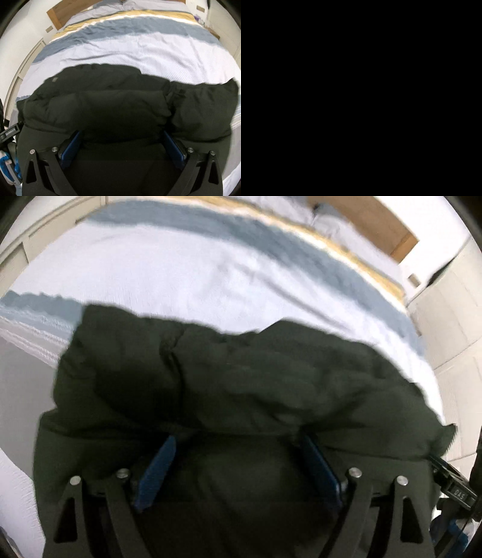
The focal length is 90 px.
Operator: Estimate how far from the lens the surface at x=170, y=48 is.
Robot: Around 24.3 cm
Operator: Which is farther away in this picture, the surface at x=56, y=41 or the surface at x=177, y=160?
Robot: The surface at x=56, y=41
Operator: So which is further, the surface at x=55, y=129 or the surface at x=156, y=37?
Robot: The surface at x=156, y=37
